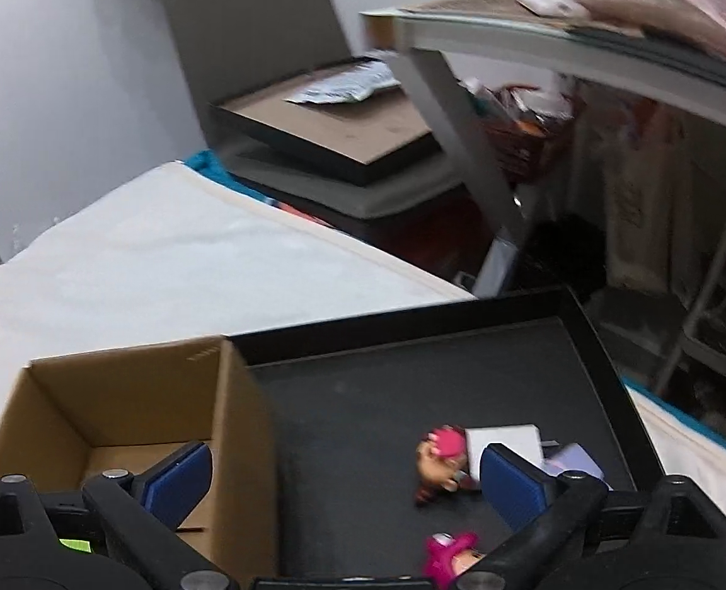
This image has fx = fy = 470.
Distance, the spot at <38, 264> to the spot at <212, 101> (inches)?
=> 14.6 in
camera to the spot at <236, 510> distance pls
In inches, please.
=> 7.3 in
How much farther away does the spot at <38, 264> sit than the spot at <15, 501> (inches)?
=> 18.2 in
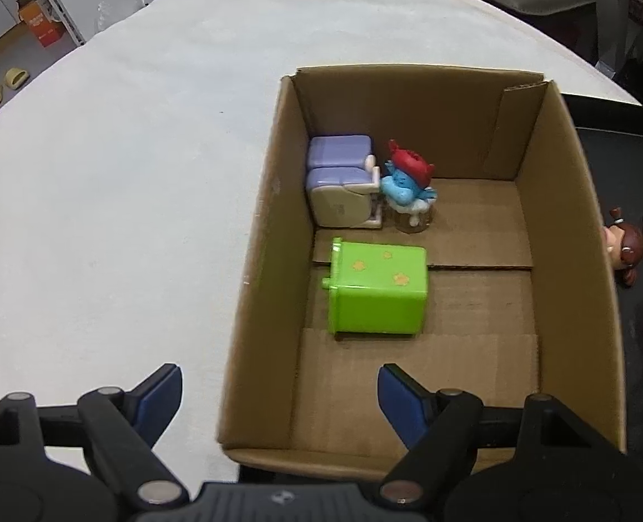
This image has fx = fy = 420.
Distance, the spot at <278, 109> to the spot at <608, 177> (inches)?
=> 9.7 in
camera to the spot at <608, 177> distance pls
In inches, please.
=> 9.9 in
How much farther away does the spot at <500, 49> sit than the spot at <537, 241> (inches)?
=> 4.5 in
